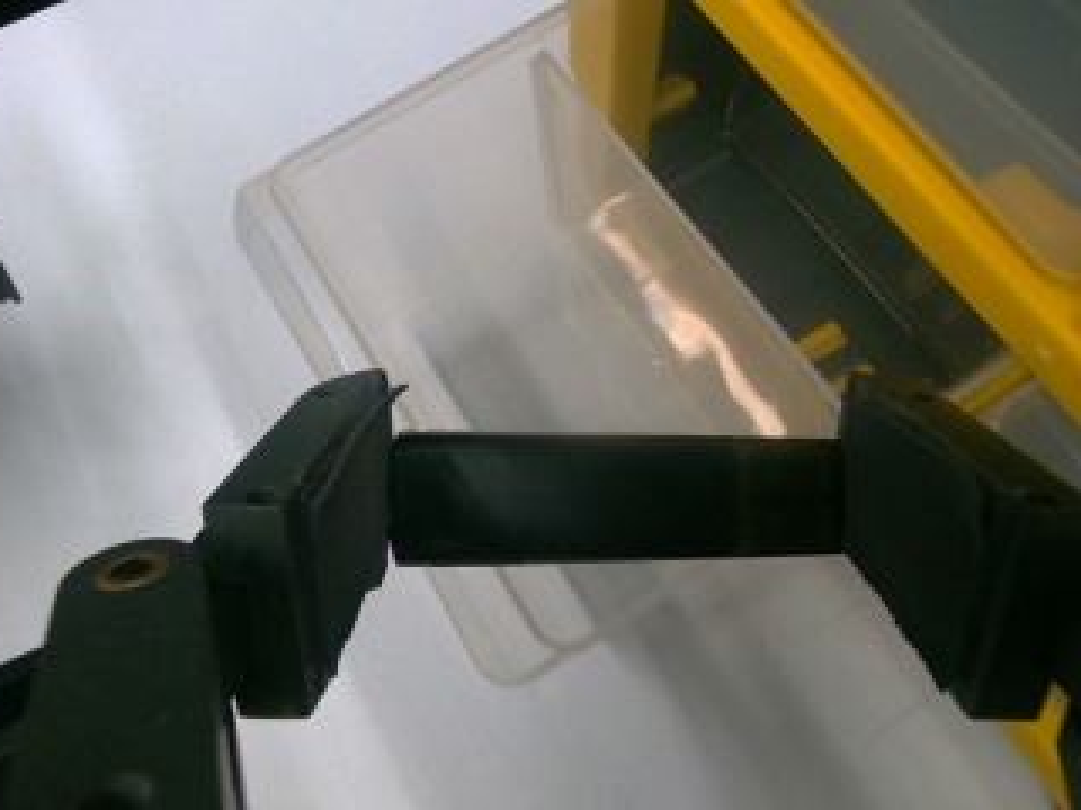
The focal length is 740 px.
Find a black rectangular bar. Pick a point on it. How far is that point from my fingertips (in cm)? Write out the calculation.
Where the fingertips would meet: at (614, 447), depth ~ 11.2 cm
Black rectangular bar: at (609, 497), depth ~ 9.1 cm
Forward = object depth - fingertip depth = 9.1 - 11.2 = -2.1 cm
Right of the fingertips ~ -0.2 cm
Down from the fingertips ~ 0.5 cm
Distance = sqrt(forward**2 + right**2 + down**2) = sqrt((-2.1)**2 + (-0.2)**2 + 0.5**2) = 2.2 cm
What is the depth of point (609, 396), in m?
0.242
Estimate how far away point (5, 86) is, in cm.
29.6
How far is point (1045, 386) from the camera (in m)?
0.125
